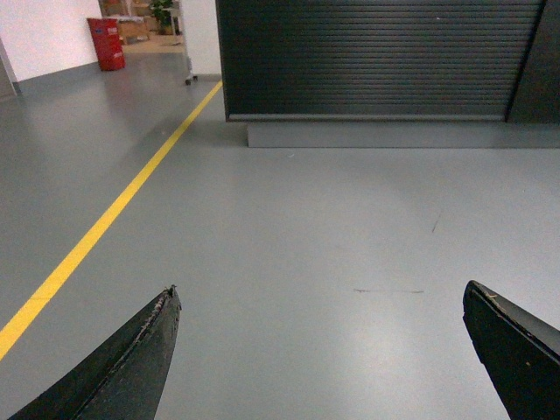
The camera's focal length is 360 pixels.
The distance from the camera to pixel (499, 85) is 1.6m.
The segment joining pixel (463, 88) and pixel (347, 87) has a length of 0.5m.
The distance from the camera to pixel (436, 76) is 1.5m.
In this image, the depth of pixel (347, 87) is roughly 1.6m.
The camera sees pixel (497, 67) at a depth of 1.5m.
